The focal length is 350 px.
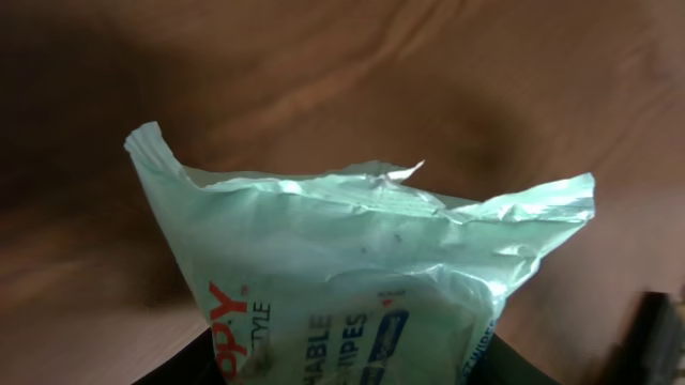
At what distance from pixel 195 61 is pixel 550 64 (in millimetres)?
402

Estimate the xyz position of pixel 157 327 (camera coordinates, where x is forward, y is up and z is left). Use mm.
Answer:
(185, -72, 101)

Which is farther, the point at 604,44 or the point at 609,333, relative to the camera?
the point at 604,44

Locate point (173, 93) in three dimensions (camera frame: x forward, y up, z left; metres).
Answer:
(0.207, 0.060, 0.103)

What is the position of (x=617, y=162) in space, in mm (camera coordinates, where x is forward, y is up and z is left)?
(456, 41, -360)

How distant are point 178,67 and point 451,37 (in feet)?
0.821

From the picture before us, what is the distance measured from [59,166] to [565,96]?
49.2 cm

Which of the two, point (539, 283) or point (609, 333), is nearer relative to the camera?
point (539, 283)

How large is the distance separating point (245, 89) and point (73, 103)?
0.307ft

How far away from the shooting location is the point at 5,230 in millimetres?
162

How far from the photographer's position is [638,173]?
1.572 feet

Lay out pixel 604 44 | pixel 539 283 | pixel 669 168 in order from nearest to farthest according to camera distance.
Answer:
pixel 539 283, pixel 604 44, pixel 669 168

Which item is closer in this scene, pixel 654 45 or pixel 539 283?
pixel 539 283

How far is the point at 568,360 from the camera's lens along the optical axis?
0.344 m

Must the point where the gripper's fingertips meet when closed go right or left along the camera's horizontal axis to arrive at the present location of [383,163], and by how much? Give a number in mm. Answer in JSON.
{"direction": "right", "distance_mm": 31}

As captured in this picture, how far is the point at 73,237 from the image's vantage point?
174 millimetres

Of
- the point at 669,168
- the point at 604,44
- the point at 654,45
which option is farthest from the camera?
the point at 654,45

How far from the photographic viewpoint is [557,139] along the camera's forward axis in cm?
39.6

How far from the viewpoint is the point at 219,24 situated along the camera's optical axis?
22.7cm

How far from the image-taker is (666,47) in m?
0.604

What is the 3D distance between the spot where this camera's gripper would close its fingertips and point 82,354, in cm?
15.4

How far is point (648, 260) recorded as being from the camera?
1.484ft

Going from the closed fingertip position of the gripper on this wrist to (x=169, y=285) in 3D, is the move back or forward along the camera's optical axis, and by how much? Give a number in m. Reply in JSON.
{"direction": "forward", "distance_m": 0.096}

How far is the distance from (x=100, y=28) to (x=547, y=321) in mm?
427

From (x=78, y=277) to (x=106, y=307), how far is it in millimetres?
20

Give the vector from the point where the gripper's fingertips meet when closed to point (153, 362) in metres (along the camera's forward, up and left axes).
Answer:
(0.086, -0.056, 0.100)

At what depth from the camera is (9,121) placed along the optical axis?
169 millimetres
